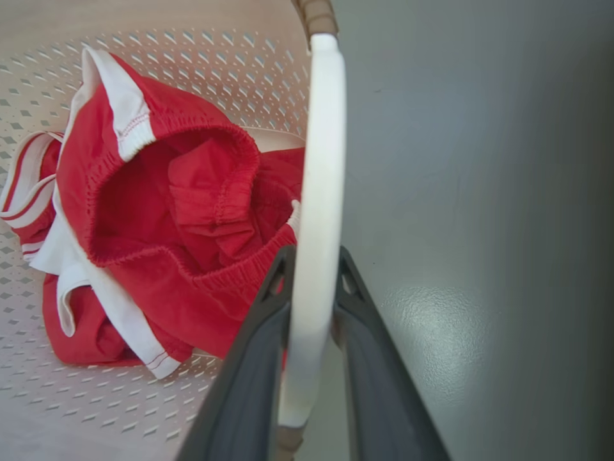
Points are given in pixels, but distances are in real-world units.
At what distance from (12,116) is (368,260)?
301mm

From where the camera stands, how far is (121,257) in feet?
0.590

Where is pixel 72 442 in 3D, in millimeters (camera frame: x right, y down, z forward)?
(-114, 103, 146)

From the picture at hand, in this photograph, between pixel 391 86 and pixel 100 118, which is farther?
pixel 391 86

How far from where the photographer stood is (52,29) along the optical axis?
0.185m

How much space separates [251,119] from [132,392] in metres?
0.200

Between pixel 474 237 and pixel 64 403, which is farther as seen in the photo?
pixel 474 237

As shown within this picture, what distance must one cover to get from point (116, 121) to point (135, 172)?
32 millimetres

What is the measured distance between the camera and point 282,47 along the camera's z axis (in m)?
0.173

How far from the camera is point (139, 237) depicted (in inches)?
7.48

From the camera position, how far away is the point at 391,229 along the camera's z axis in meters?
0.258

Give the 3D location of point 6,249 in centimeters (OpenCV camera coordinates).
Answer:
(-24.7, 1.6, 24.5)

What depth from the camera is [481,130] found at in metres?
0.251

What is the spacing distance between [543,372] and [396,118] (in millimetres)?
222

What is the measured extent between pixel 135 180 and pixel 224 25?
104mm

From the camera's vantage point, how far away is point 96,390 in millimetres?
187

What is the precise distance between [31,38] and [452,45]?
1.020 ft

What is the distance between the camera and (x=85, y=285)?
209 millimetres

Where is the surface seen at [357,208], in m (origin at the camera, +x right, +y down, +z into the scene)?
(0.042, -0.018, 0.264)

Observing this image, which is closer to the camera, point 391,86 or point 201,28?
point 201,28

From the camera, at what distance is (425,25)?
10.61 inches
